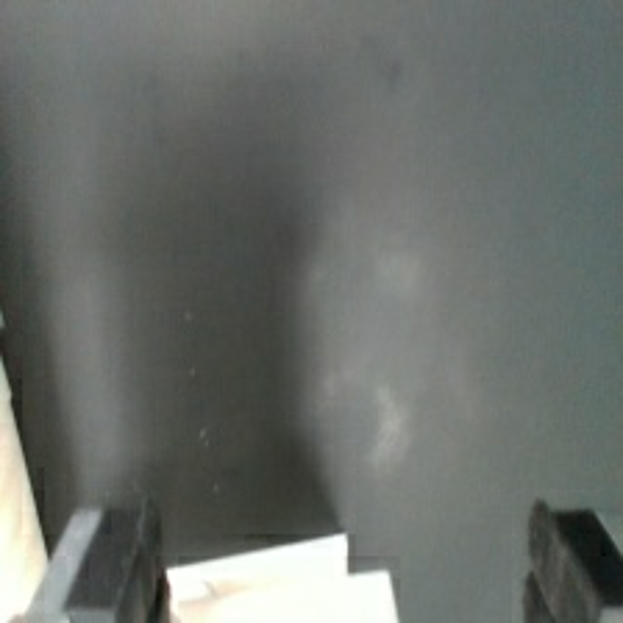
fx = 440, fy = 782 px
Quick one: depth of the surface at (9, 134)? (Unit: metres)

0.120m

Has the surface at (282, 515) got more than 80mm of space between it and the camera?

Yes

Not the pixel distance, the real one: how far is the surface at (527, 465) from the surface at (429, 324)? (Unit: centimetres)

6.3cm

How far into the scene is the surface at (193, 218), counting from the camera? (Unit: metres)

0.133m

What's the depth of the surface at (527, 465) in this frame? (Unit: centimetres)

18.1cm

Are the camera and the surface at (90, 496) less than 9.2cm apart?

No

